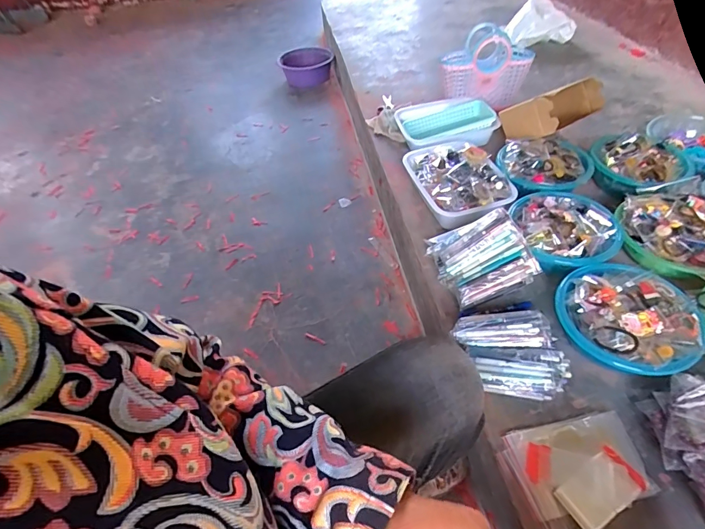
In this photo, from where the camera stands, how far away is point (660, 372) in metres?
0.622

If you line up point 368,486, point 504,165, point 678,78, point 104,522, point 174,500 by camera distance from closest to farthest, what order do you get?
point 104,522, point 174,500, point 368,486, point 504,165, point 678,78

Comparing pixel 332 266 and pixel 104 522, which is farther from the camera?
pixel 332 266

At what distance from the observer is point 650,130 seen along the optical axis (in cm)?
107.6

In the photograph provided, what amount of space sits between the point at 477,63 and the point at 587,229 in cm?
68.8

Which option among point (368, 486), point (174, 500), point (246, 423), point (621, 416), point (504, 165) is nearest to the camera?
point (174, 500)

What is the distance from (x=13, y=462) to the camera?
15.4cm

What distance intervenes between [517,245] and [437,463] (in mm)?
485

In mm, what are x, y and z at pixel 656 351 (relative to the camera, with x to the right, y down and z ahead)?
(486, 139, 631)

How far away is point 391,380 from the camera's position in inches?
16.22

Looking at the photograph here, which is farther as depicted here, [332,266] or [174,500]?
[332,266]

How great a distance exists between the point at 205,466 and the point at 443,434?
0.270 m

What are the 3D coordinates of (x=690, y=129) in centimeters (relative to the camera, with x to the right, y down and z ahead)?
(92.9, -37.0, 108.4)

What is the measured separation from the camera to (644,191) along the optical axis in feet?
2.873

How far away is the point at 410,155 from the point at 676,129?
2.440ft

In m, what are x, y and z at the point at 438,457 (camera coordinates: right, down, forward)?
(0.091, 0.204, 0.417)

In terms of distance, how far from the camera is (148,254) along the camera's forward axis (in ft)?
4.333

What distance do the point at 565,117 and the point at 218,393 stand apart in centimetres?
111.9

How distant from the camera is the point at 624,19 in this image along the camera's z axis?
1584 millimetres

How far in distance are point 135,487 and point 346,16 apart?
6.850 feet

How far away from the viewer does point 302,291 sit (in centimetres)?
111.9

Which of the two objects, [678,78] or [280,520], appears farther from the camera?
[678,78]

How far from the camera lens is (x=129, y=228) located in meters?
1.420
